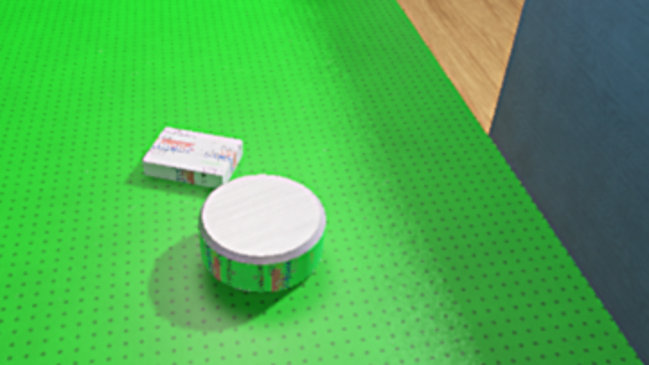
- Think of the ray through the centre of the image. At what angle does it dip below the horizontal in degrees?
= 40
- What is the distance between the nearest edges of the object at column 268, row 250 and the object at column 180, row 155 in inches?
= 1
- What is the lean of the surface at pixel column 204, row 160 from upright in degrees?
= 89
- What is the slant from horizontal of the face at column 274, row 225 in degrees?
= 0
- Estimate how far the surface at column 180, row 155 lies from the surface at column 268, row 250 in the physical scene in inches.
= 6
